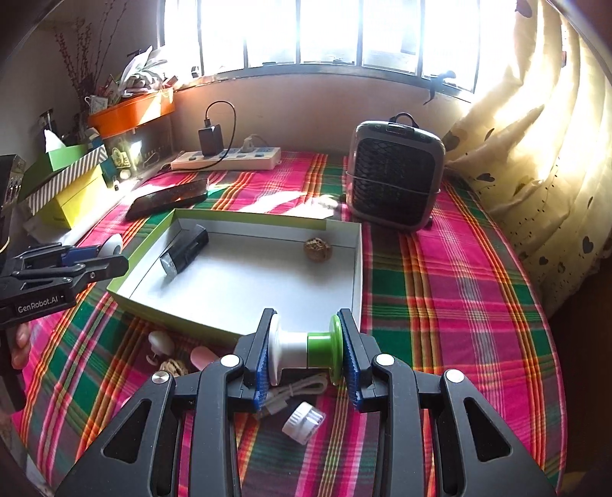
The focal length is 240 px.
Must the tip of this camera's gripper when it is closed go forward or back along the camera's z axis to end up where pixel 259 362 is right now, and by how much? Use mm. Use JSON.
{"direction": "back", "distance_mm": 50}

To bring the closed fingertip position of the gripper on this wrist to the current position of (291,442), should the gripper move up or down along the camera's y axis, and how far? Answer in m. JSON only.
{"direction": "down", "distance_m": 0.093}

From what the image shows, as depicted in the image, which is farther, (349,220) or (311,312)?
(349,220)

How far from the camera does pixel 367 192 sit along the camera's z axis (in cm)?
27.6

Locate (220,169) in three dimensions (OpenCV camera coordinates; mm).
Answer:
(-177, -183, 452)

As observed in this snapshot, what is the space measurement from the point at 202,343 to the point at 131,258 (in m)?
0.13

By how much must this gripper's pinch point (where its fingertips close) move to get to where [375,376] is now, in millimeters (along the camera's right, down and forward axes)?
(24, 6, -55)

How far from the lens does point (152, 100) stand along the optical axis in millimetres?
401

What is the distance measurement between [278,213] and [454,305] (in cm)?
25.4

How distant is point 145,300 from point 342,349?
0.728 ft

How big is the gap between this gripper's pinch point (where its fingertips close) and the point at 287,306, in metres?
0.09

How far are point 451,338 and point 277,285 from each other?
0.587 ft

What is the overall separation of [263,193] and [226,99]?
1.189 feet

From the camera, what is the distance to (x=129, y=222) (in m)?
0.32

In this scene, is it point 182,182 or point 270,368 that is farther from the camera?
point 182,182

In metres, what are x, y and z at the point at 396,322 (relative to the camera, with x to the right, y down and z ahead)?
(0.084, 0.060, 0.199)

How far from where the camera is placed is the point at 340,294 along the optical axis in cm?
22.1

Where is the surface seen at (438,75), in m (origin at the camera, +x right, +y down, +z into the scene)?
(0.294, -0.398, 0.337)

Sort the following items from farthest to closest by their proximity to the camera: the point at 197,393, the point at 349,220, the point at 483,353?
the point at 349,220 → the point at 483,353 → the point at 197,393

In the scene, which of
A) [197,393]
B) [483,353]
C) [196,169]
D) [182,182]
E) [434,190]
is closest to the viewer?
[197,393]

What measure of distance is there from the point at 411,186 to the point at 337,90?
35.0 cm

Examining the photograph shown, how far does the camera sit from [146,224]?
0.32 meters

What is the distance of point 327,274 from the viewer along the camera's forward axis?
9.45 inches

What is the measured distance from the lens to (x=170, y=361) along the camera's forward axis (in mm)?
146

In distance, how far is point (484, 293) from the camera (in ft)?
0.71

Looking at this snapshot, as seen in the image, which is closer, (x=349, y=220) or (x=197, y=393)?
(x=197, y=393)

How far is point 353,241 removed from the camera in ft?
0.86
